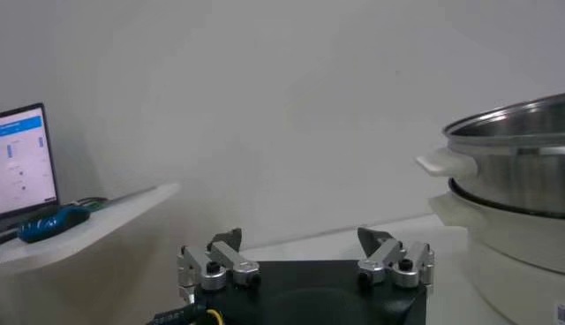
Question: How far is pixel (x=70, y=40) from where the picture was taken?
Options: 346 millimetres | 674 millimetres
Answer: 674 millimetres

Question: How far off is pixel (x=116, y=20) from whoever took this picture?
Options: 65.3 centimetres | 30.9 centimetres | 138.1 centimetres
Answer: 65.3 centimetres

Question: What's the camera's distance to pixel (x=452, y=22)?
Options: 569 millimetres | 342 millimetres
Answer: 569 millimetres

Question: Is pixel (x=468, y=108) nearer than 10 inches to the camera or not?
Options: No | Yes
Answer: No

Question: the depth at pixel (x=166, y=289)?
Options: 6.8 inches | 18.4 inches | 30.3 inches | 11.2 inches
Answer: 30.3 inches

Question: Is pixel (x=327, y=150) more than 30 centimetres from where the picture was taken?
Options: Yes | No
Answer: Yes

